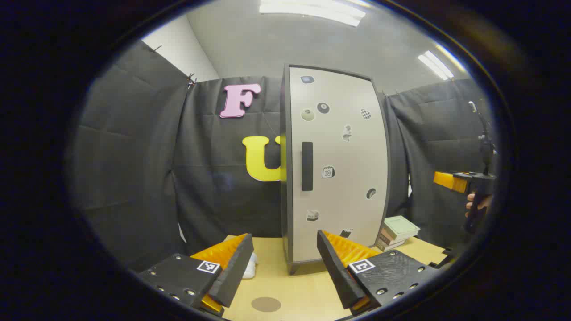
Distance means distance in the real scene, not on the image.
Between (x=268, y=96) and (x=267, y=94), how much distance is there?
2.1 cm

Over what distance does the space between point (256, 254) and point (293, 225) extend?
18.43 inches

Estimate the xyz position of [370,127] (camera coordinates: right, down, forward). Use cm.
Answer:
(32.5, -15.4, 45.3)

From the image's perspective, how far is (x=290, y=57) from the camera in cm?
174.1

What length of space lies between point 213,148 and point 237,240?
2.950 ft

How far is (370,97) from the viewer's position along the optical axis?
1.505 ft

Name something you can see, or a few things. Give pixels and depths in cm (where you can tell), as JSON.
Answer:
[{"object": "round brown coaster", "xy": [266, 304]}, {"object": "dark vertical handle", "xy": [307, 166], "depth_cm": 41.1}, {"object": "tall pale cabinet", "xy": [339, 164], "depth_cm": 44.1}]

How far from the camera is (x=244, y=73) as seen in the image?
2133mm

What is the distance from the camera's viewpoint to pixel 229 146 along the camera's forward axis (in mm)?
896

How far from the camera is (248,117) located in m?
0.943

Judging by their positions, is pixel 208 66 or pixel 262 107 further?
pixel 208 66

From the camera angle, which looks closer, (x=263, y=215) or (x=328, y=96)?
(x=328, y=96)

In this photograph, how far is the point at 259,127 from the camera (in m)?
0.938

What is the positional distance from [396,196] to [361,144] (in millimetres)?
801

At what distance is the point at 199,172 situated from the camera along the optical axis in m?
0.838

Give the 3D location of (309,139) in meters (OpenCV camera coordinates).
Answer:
(0.079, -0.086, 0.434)

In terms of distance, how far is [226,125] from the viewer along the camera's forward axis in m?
0.914

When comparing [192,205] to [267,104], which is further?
[267,104]
